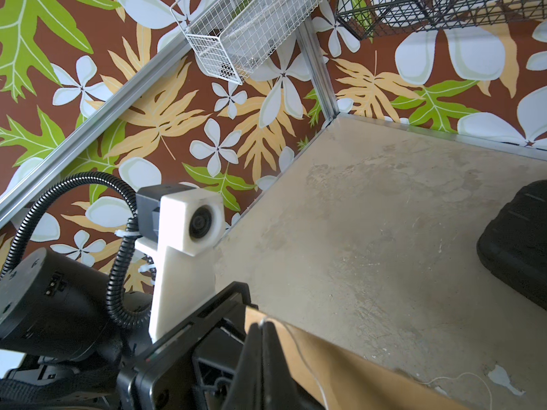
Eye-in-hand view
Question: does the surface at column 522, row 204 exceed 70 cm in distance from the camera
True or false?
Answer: False

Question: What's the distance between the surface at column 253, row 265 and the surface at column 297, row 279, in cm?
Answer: Around 12.9 cm.

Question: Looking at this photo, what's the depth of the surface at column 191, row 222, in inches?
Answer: The depth is 4.9 in.

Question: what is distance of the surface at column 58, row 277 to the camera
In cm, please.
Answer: 13.5 cm from the camera.

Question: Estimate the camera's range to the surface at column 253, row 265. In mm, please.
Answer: I'd say 584 mm.

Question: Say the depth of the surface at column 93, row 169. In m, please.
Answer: 0.482 m.

